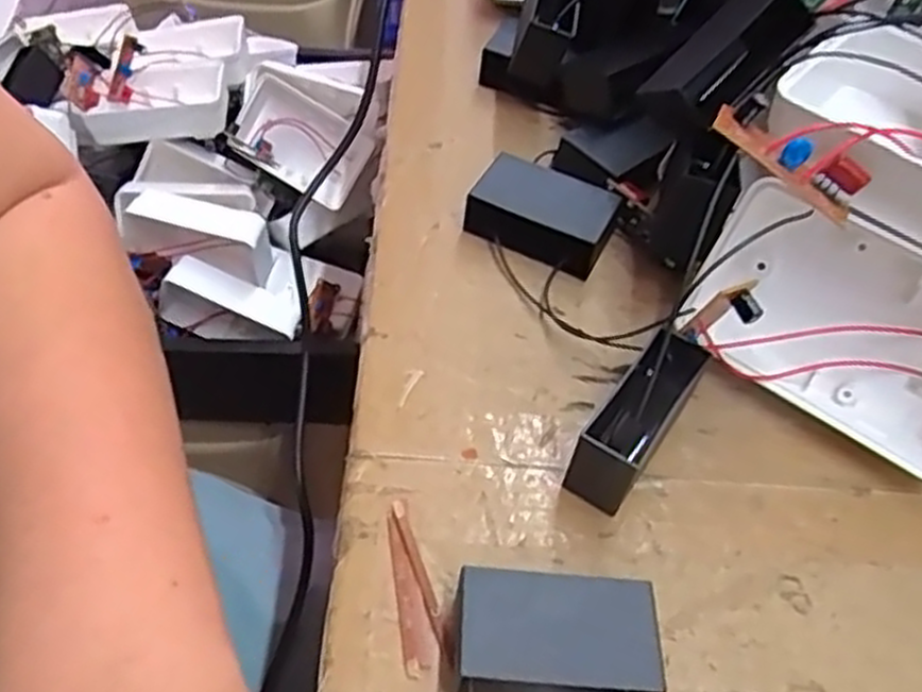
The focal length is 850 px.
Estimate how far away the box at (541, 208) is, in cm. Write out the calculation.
Opposite edges: (472, 186), (606, 242)
Physical size ≈ 5.2 cm
Size in the image = sqrt((606 - 472)^2 + (242 - 186)^2) = 145 px
Distance from the camera = focal length * physical size / size in the image = 850 * 5.2 / 145 = 30.5 cm
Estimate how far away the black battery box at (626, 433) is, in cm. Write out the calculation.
Opposite edges: (684, 337), (582, 499)
Physical size ≈ 5.6 cm
Size in the image = sqrt((684 - 582)^2 + (499 - 337)^2) = 191 px
Distance from the camera = focal length * physical size / size in the image = 850 * 5.6 / 191 = 24.9 cm
